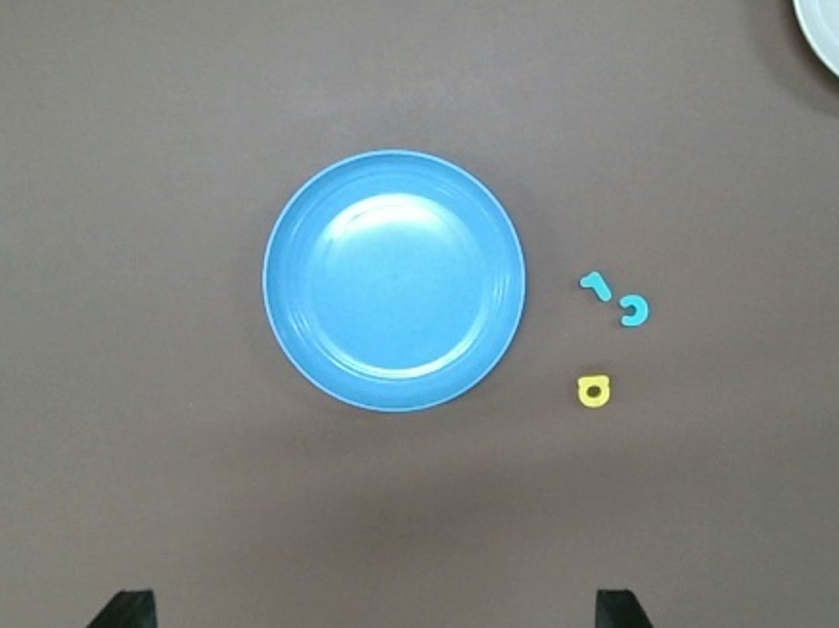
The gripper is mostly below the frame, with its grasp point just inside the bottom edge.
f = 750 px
Question: camera to the blue plate at (395, 269) distance pls
Answer: 57.3 cm

